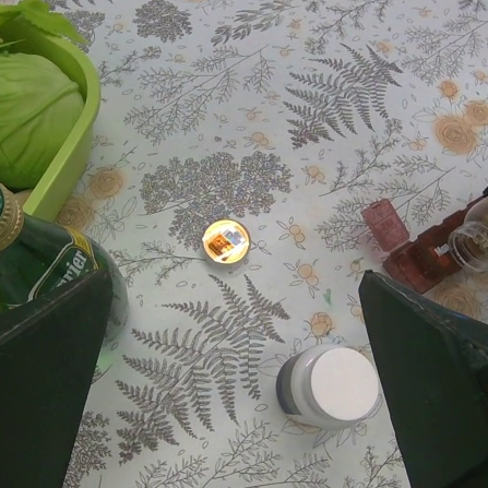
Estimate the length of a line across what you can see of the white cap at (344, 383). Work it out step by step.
Physical size: about 3.8 cm
Edge pixels: (344, 347), (344, 420)
Size in pixels = 420 - 347 = 73 px
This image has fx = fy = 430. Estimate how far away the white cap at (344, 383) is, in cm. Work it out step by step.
Depth = focal length * physical size / size in pixels = 430 * 3.8 / 73 = 22.4 cm
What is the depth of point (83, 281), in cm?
12.9
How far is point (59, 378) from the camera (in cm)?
10.9
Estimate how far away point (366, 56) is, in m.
0.444
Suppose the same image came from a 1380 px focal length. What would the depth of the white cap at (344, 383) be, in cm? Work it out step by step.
Depth = focal length * physical size / size in pixels = 1380 * 3.8 / 73 = 71.8 cm
